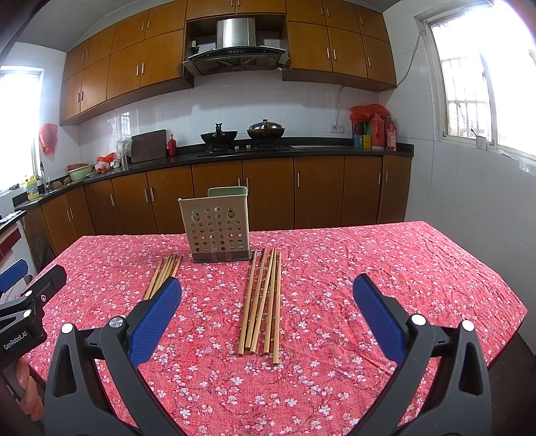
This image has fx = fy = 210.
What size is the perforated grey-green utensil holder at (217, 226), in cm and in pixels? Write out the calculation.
Actual span ≈ 15.8 cm
Edge pixels: (212, 187), (217, 262)
Span in the image = √((217 − 212)² + (262 − 187)²) = 75 px
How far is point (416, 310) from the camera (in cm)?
24.5
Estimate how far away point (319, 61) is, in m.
1.365
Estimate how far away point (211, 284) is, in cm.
35.2
